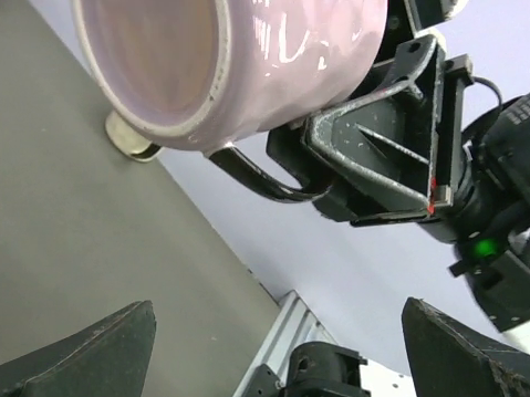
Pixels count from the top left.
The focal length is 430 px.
Q: How far apart sideways are the gripper tips and the pale pink ceramic mug at <205, 69>, and in what direction? Tell me briefly.
A: 2.3 cm to the left or so.
Q: how far in front of the tool tip is the pale pink ceramic mug at <205, 69>, along the approach
Tell me briefly.
A: 4.9 cm more.
